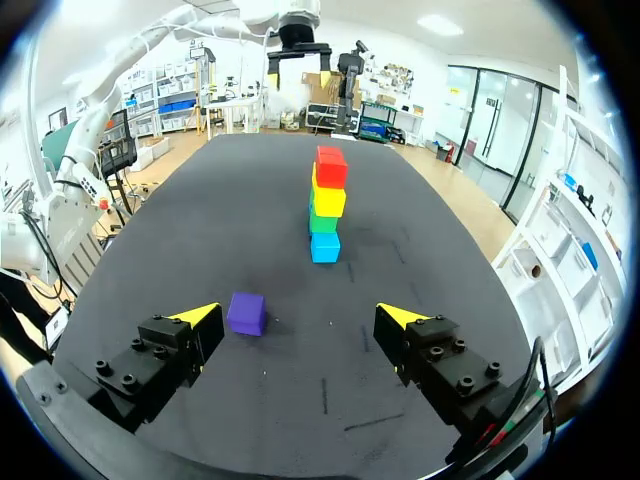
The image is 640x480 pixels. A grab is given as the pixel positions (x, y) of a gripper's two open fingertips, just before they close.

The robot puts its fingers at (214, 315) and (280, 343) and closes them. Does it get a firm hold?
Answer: Yes

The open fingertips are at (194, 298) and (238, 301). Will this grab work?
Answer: No

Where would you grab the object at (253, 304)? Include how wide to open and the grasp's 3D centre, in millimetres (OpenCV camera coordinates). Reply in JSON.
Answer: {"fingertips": [[225, 315], [276, 323]], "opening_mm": 53, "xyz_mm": [-55, 86, 192]}

